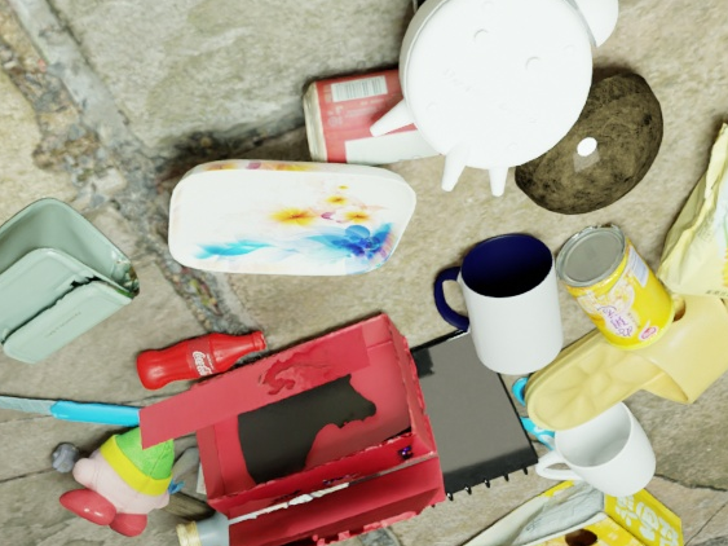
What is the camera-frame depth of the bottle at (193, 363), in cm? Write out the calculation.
Edges: (137, 372), (265, 339)
Real size across the view ≈ 12.2 cm
Size in the image = √((265 - 137)² + (372 - 339)²) = 132 px
Focal length ≈ 1190 px
Distance = focal length · real size / size in the image = 1190 · 12.2 / 132 = 110.0 cm
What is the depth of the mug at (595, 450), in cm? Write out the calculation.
Edges: (536, 466), (655, 466)
Real size across the view ≈ 12.2 cm
Size in the image = 655 - 536 = 119 px
Distance = focal length · real size / size in the image = 1190 · 12.2 / 119 = 122.0 cm
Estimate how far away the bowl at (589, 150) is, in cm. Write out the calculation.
Edges: (648, 84), (540, 207)
Real size across the view ≈ 12.5 cm
Size in the image = √((648 - 540)² + (207 - 84)²) = 164 px
Distance = focal length · real size / size in the image = 1190 · 12.5 / 164 = 90.7 cm
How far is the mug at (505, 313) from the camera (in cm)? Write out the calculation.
Edges: (504, 234), (504, 375)
Real size across the view ≈ 12.4 cm
Size in the image = 375 - 234 = 141 px
Distance = focal length · real size / size in the image = 1190 · 12.4 / 141 = 104.7 cm
